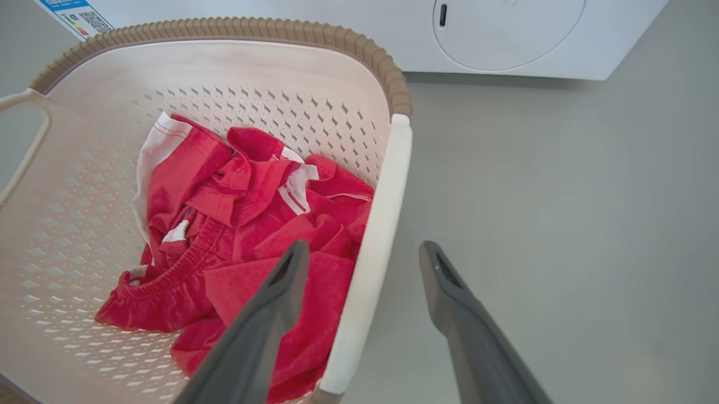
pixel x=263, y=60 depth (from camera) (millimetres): 189
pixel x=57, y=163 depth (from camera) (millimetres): 195
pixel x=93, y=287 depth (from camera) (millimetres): 214
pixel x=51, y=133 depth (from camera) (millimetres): 189
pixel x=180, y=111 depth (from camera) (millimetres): 236
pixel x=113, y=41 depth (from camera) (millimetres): 185
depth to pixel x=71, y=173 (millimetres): 205
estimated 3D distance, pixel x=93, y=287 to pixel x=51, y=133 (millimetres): 116
